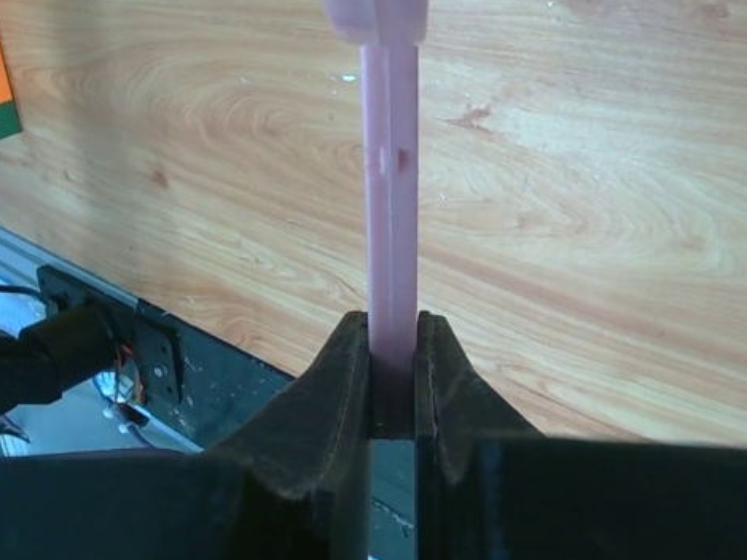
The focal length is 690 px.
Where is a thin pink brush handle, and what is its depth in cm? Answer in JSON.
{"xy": [387, 61], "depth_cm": 10.4}
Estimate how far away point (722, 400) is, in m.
0.292
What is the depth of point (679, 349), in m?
0.296
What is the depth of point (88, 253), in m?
0.591
